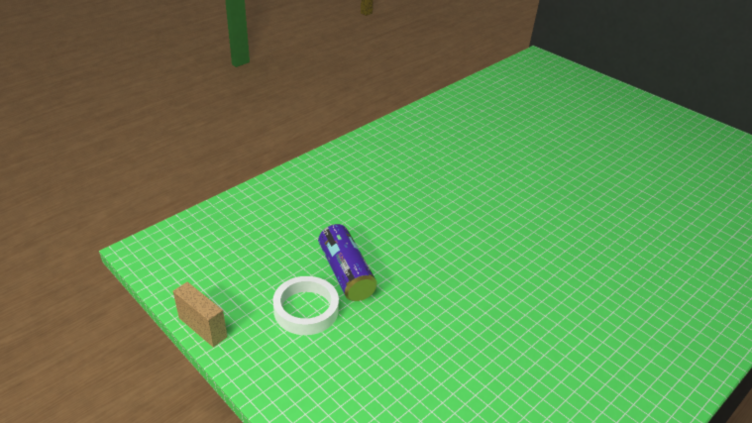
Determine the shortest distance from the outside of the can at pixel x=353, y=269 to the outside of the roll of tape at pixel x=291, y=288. 0.4 inches
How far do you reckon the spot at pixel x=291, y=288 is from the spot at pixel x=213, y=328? 5.7 inches
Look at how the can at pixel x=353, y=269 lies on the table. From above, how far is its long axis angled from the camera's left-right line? 68°
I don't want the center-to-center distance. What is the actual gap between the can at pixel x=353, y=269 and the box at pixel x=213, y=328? 7.2 inches
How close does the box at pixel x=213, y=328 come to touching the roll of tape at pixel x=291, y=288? 3.0 inches
